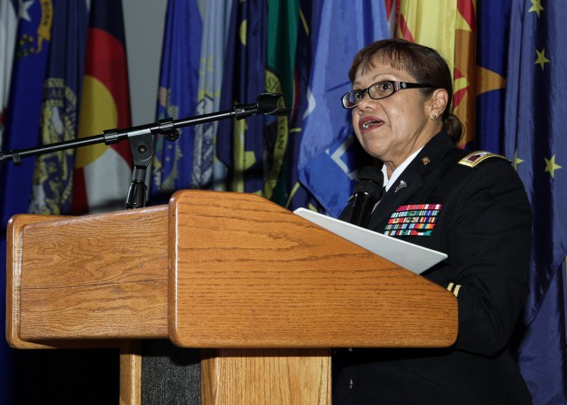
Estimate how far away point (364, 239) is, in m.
2.345
